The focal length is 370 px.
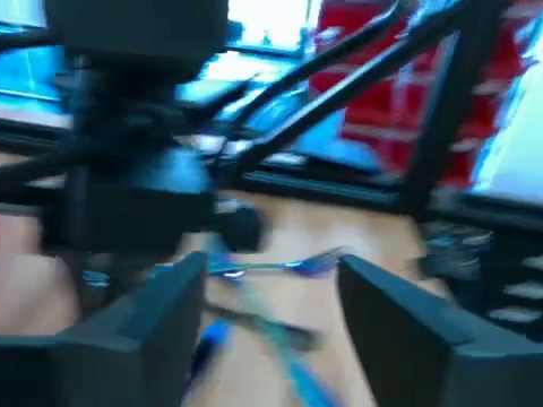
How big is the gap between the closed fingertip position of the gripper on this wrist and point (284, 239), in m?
0.280

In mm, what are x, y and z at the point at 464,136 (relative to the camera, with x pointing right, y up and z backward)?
(212, 74, -423)

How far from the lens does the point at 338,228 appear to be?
42.2 centimetres

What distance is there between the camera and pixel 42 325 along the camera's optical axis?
24.6 centimetres

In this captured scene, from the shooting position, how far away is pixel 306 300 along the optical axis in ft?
1.033

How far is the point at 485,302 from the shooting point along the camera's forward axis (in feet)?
1.582

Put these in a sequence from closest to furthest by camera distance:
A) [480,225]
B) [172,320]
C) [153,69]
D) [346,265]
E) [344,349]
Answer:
[172,320] → [346,265] → [153,69] → [344,349] → [480,225]

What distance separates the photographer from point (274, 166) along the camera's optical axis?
48.8 centimetres

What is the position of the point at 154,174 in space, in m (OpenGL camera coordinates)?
(-0.049, 0.012, -0.148)

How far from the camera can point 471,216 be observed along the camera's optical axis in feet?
1.463

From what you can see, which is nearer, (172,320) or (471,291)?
(172,320)

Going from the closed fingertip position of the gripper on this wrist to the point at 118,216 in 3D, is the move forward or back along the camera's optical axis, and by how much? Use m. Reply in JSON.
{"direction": "forward", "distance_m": 0.033}

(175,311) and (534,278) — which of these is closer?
(175,311)

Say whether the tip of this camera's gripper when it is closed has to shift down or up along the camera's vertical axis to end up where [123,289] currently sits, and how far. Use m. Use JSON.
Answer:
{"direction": "down", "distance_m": 0.028}

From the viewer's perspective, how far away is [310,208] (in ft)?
1.496

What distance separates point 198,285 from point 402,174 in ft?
1.343

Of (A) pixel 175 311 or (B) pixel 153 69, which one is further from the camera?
(B) pixel 153 69

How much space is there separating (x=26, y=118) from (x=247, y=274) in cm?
51.2

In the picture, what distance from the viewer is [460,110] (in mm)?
394

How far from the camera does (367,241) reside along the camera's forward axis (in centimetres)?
41.0

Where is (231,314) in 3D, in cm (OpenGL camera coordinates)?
(-3.2, -8.7, -28.2)

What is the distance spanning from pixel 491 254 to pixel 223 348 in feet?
1.180

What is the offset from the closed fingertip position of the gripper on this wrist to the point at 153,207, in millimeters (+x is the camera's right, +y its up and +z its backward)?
(-48, 18, -35)

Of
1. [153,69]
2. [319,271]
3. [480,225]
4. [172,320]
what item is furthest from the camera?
[480,225]

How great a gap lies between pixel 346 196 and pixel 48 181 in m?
0.353

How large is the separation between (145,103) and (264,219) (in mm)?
102

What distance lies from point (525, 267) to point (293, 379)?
0.359 metres
